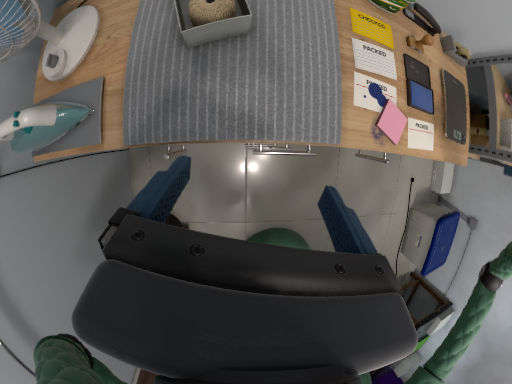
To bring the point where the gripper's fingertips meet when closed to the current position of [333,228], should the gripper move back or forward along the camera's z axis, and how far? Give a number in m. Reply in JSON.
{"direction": "back", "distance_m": 0.026}

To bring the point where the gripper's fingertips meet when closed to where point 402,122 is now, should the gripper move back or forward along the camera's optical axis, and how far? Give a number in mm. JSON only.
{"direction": "forward", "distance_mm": 192}

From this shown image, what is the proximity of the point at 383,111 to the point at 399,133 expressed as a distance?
2.71 inches

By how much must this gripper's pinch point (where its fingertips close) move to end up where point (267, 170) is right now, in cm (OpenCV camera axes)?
(6.7, -12.1, 102.0)

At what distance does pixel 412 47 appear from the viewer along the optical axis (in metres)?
0.29

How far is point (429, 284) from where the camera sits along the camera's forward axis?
4.518ft

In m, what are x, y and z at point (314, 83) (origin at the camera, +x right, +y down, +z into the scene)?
(0.105, -0.194, 0.303)

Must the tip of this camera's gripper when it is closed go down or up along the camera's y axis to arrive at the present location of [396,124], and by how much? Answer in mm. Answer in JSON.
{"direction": "up", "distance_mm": 144}

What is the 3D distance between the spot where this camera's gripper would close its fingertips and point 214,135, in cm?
19.6

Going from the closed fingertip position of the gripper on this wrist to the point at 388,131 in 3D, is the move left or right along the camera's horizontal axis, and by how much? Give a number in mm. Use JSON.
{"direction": "right", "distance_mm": 288}

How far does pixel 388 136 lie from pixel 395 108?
0.07 meters

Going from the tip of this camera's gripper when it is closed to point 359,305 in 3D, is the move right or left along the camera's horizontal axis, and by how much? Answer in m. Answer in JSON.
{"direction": "right", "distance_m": 0.031}

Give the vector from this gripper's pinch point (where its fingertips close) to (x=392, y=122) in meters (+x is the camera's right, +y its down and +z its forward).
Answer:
(0.301, -0.146, 0.190)

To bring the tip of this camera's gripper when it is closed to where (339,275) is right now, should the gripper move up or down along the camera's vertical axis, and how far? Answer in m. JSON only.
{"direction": "down", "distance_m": 0.037}

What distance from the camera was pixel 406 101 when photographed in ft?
1.12

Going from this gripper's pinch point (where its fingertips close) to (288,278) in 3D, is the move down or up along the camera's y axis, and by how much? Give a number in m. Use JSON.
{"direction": "down", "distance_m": 0.035}

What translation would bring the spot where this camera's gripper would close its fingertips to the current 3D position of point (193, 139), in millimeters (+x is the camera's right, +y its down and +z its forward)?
(-107, -80, 159)

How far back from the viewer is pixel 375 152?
1.21 meters

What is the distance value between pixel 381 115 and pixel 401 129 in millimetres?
70

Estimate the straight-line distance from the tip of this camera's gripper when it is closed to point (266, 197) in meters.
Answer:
1.07
